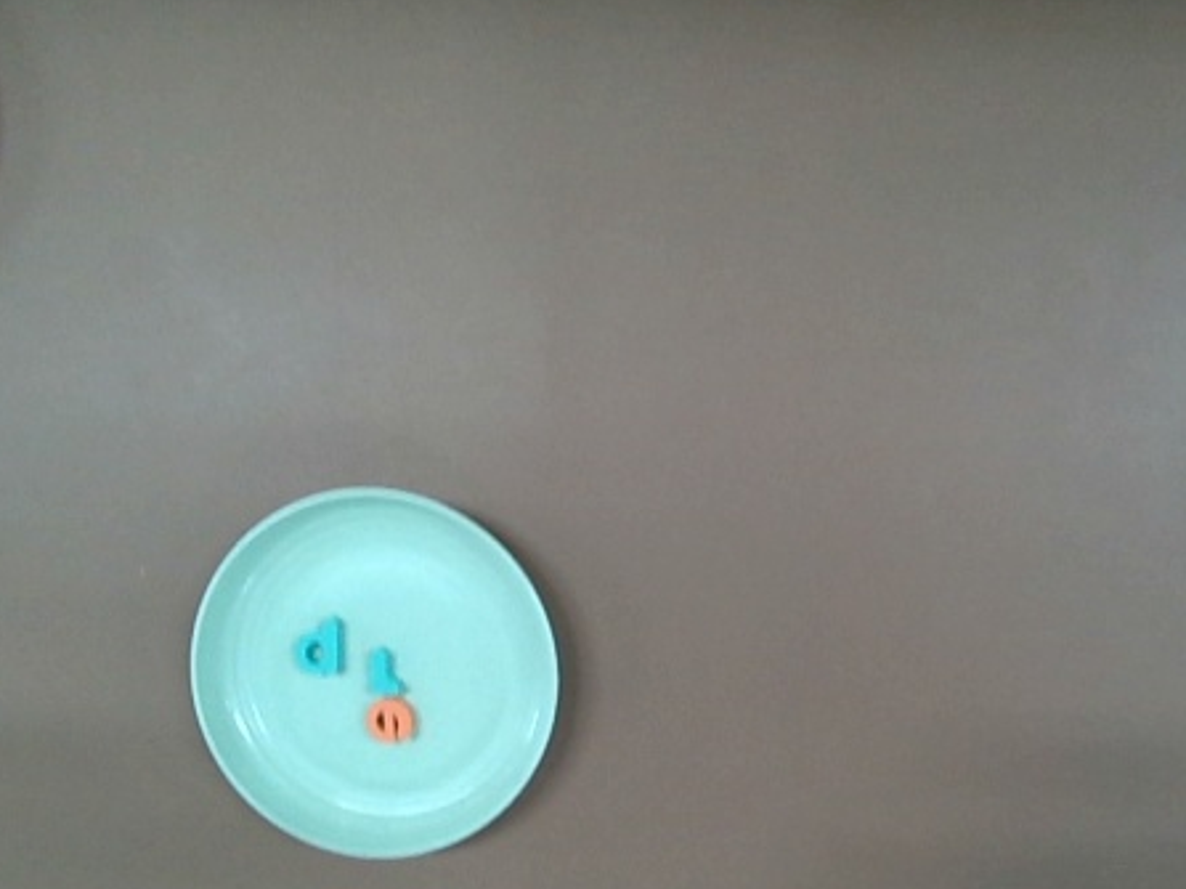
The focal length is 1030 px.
Edge to edge, the green plate at pixel (423, 587) spans 0.199 m.
From where the picture was taken, the green plate at pixel (423, 587) is about 0.560 m away.
